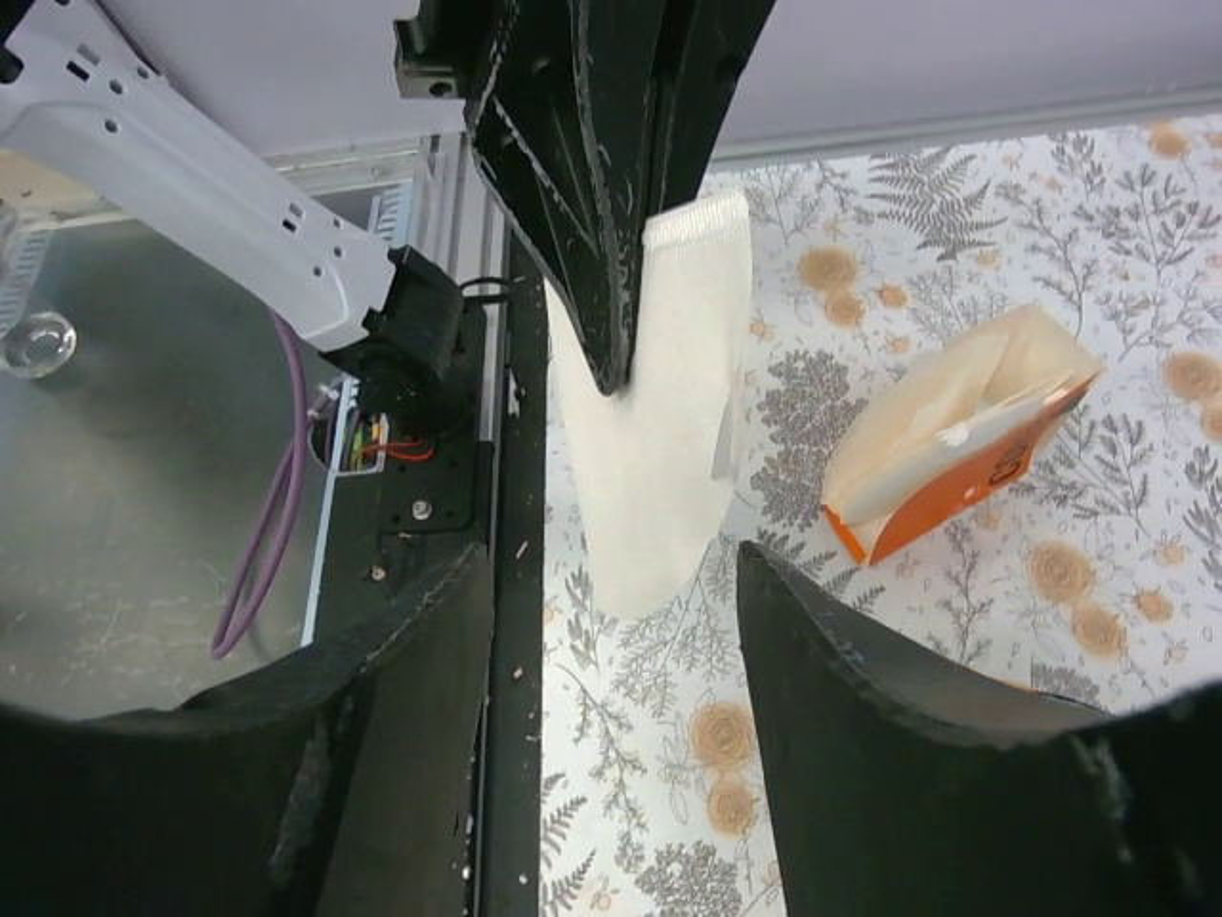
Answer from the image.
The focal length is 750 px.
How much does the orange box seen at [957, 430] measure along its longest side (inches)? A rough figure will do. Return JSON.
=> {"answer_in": 7}
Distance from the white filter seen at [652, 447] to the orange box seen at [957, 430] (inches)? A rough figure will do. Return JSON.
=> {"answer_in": 10}
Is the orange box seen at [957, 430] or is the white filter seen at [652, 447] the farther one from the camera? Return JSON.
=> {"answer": "orange box"}
